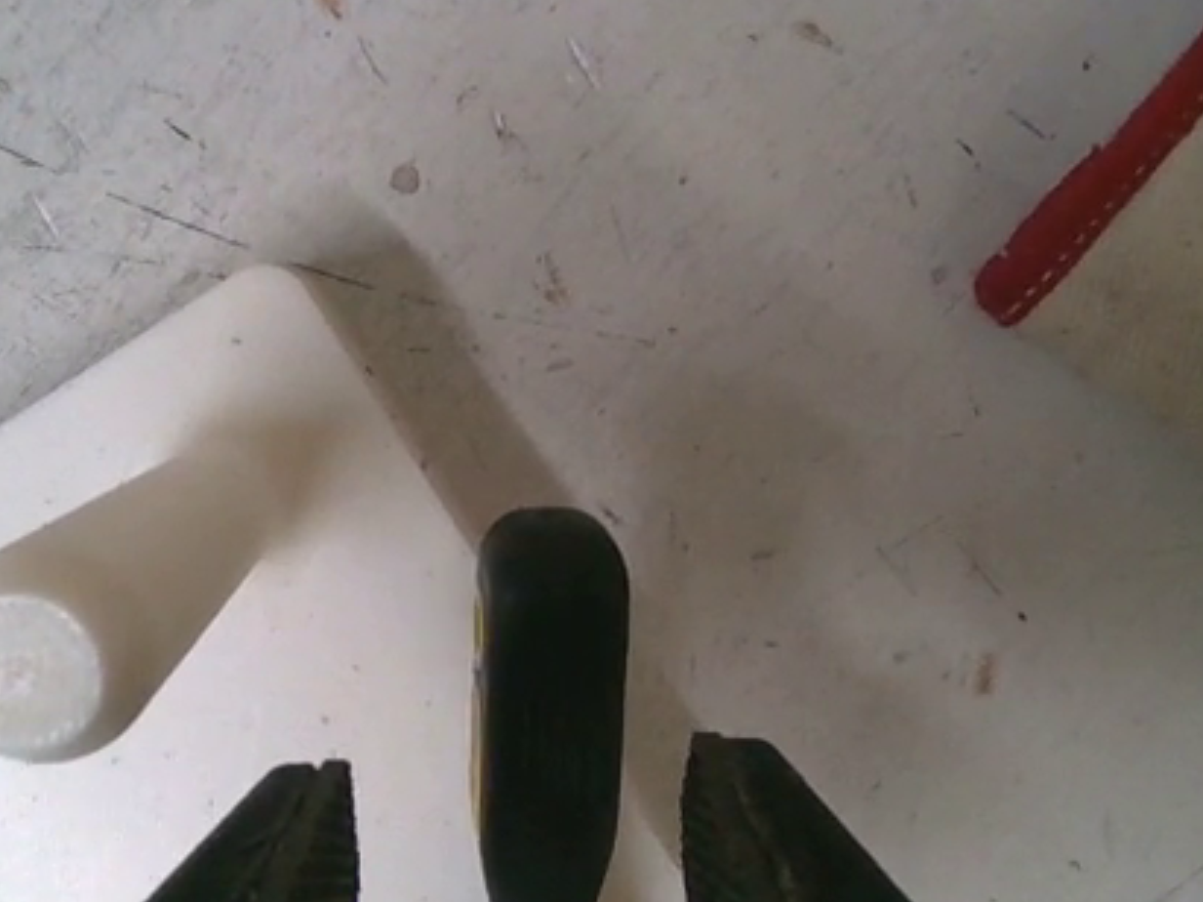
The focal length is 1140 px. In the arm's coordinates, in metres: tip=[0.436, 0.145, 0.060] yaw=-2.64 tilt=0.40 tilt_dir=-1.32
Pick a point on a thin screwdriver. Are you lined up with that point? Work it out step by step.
Thin screwdriver: at (548, 566)
Where the gripper would land: (491, 748)
Error right in the picture: about 0.005 m
Error up in the picture: about 0.018 m
Picture right, in the arm's axes = (cos(yaw), sin(yaw)) = (cos(-2.64), sin(-2.64)) = (-0.877, -0.481)
Picture up, in the arm's axes = (-sin(yaw), cos(yaw)) = (0.481, -0.877)
Move = error right * picture right + error up * picture up = 0.005 * (-0.877, -0.481) + 0.018 * (0.481, -0.877) = (0.004, -0.018) m
Goal = tip + move = (0.436, 0.145) + (0.004, -0.018) = (0.440, 0.127) m
Distance to move = sqrt(0.004^2 + (-0.018)^2) = 0.018 m
Lined up (within 0.02 m)? 0.018 < 0.02, so yes
